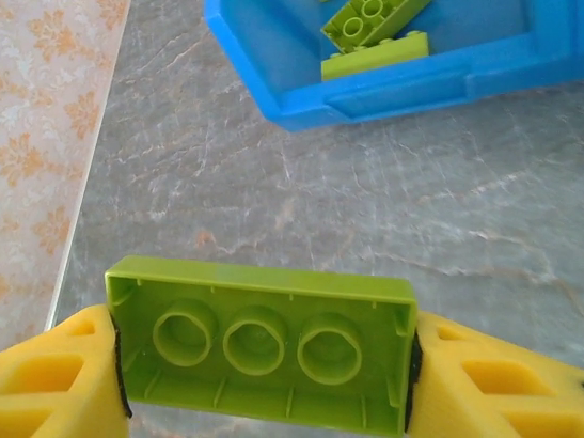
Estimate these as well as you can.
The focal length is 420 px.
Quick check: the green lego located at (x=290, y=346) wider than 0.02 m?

Yes

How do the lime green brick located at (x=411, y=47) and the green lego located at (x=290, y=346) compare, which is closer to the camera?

The green lego is closer.

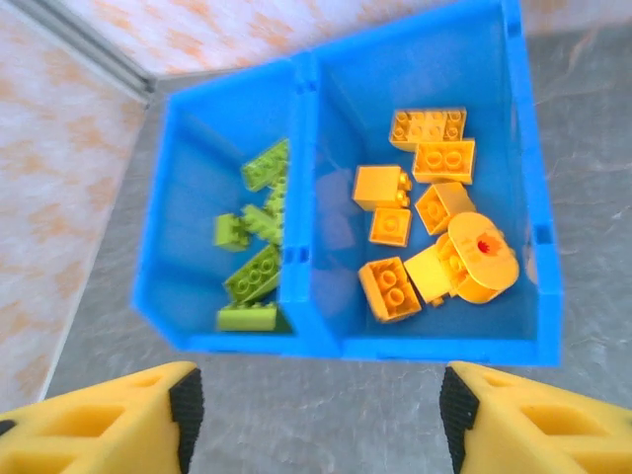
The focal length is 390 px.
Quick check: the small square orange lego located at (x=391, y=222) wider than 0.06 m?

No

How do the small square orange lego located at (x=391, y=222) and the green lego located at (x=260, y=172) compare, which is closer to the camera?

The small square orange lego is closer.

